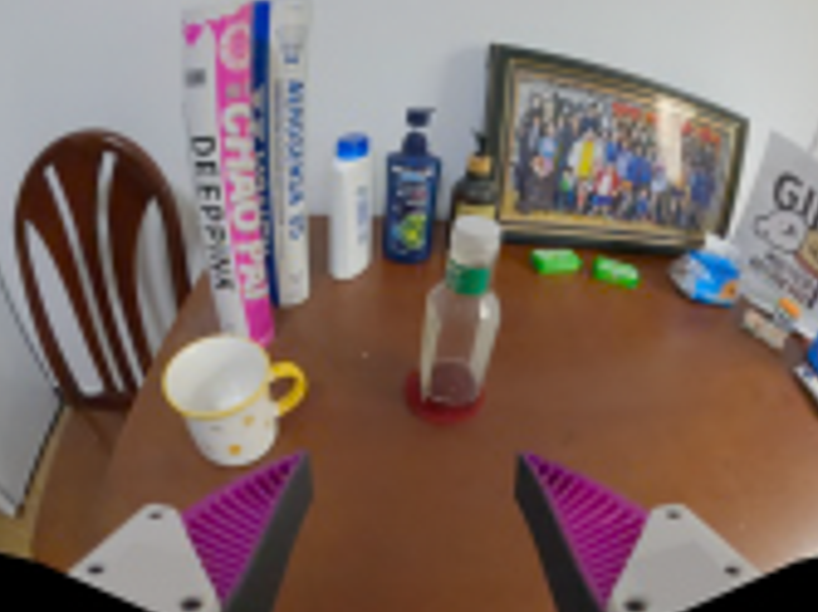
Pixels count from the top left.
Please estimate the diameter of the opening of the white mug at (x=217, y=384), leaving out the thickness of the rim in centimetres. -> 8.9
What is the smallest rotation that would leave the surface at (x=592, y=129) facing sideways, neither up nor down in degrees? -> 10
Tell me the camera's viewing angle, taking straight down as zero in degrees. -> 52
